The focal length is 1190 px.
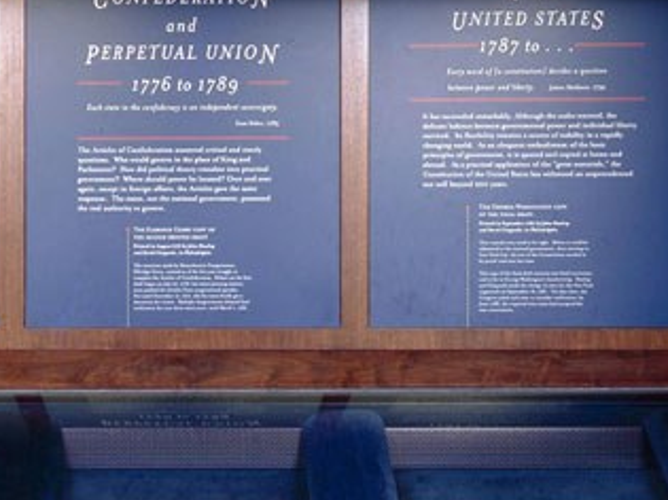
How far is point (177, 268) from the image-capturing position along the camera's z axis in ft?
6.62

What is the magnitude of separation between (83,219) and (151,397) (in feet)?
1.09

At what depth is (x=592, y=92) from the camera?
212cm

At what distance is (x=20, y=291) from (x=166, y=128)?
14.8 inches

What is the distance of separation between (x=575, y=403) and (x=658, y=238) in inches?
13.1

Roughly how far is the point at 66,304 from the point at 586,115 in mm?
945

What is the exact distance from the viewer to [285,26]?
207cm

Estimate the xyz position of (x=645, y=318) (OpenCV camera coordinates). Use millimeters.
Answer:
(524, 120, 2111)

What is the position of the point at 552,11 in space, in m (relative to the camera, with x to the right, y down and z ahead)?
(0.37, -0.41, 2.13)

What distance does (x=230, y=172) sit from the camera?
2.04 m

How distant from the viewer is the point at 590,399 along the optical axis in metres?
2.02

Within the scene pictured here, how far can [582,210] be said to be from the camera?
6.92ft

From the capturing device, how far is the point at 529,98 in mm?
2108

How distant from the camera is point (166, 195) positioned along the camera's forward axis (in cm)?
203

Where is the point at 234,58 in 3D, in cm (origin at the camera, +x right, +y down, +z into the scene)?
(-17, -33, 206)

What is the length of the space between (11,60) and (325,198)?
1.92ft

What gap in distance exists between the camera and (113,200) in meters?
2.01

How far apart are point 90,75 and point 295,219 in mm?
430
